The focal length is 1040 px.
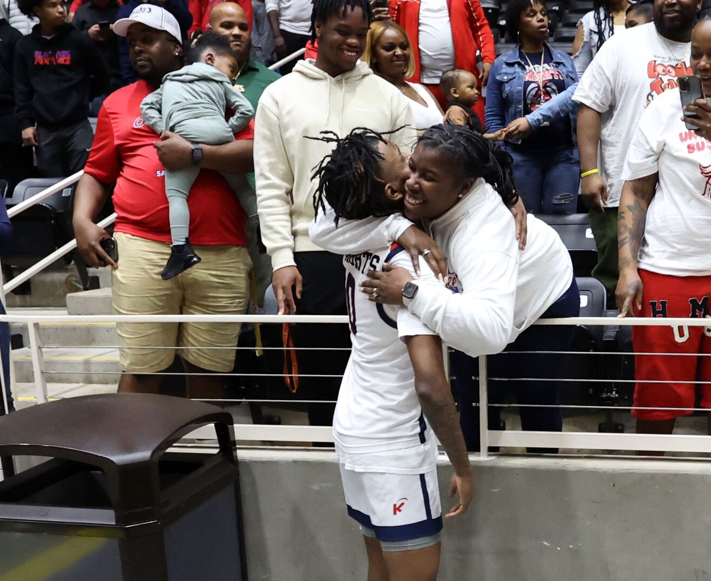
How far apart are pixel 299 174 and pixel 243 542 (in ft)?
4.32

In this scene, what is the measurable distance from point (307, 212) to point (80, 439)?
1.17 metres

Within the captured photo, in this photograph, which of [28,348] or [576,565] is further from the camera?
[28,348]

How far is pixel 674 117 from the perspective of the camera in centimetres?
340

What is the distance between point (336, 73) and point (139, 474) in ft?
5.26

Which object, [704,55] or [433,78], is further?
[433,78]

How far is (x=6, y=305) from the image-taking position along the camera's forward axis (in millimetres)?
6304

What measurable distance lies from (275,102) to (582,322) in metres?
1.36

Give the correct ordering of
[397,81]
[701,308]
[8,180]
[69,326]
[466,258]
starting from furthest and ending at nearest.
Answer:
[8,180], [69,326], [397,81], [701,308], [466,258]

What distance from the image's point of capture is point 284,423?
15.5ft

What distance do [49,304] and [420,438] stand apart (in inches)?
151

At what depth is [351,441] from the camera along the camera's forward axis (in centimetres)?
310

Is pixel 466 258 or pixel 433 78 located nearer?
pixel 466 258

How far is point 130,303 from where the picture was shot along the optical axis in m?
4.08

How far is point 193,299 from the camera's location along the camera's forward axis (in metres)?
4.15

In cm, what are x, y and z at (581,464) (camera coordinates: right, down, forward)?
(77, 59, 346)

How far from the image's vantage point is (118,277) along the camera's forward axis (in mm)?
4121

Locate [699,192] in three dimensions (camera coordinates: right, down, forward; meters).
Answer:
(1.12, -0.32, 3.35)

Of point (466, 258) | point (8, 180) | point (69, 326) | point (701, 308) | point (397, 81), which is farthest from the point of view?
point (8, 180)

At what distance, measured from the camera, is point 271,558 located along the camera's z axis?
12.4 ft

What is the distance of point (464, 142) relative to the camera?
2866 mm

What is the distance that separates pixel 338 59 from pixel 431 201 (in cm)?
107

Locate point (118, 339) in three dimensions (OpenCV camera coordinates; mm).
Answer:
(-1022, 218, 4592)
